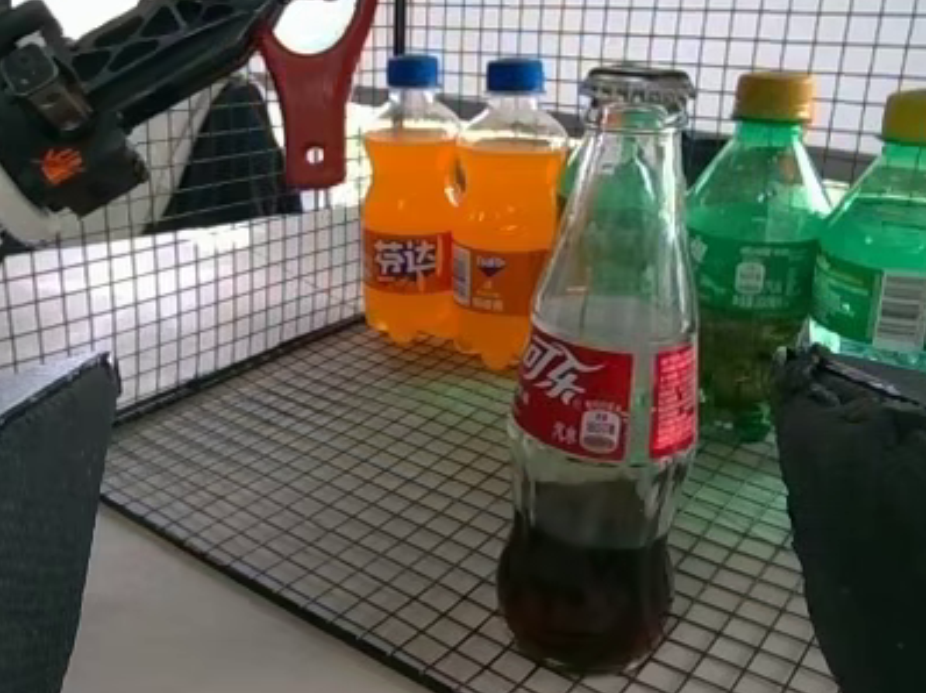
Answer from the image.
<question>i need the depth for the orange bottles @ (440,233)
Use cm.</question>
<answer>Around 49.9 cm</answer>
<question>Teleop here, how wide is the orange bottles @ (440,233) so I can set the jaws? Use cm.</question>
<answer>Around 4.7 cm</answer>
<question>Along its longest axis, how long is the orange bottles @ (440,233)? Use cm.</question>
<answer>Around 15.7 cm</answer>
